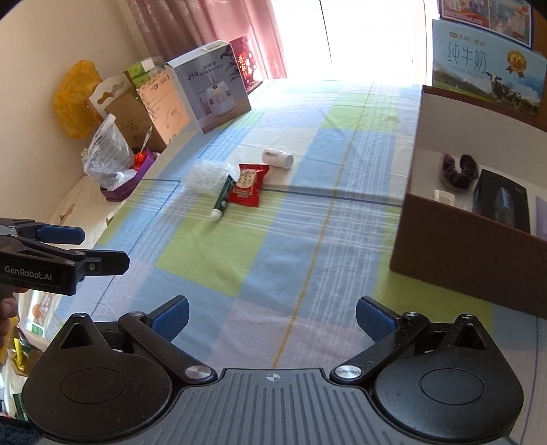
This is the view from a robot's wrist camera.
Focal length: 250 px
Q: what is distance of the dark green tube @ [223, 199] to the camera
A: Roughly 0.374 metres.
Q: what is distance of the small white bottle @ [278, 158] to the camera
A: Roughly 0.383 metres.
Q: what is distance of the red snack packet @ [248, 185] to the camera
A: Roughly 0.365 metres.
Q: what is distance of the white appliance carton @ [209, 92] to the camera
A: Roughly 0.475 metres.
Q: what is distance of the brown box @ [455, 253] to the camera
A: Roughly 0.180 metres.
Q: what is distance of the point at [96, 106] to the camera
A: Roughly 1.027 metres.
